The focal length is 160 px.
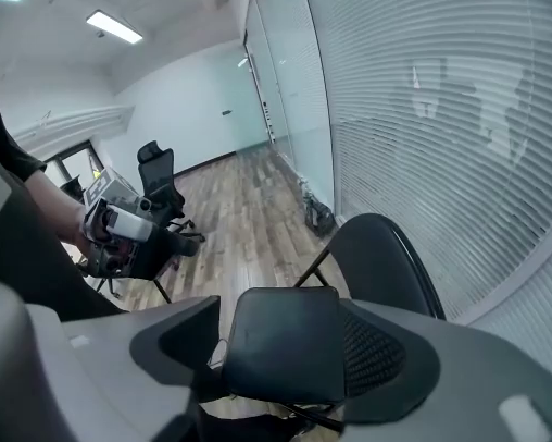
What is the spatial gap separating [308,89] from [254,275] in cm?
151.6

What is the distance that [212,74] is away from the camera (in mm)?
3227

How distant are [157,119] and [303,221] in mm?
4963

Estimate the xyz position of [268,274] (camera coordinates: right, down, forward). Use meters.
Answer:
(-0.055, 0.408, 1.214)

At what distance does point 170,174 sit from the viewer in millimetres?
1743

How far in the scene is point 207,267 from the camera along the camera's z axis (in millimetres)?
1468

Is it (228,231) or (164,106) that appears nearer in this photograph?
(228,231)

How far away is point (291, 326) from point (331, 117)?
1.140 metres

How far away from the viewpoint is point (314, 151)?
56.49 inches

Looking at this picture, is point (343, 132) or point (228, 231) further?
point (228, 231)

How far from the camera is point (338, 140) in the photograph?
963 millimetres

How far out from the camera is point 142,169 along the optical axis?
1.792 meters

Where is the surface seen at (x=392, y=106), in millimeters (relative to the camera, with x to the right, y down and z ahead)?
(429, -426, 457)

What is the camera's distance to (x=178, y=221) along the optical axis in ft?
7.529

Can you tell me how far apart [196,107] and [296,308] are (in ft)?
16.743

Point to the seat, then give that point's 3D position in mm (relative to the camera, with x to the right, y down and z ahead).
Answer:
[284,369], at (21, 436, 388)

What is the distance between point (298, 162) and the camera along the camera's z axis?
2179mm
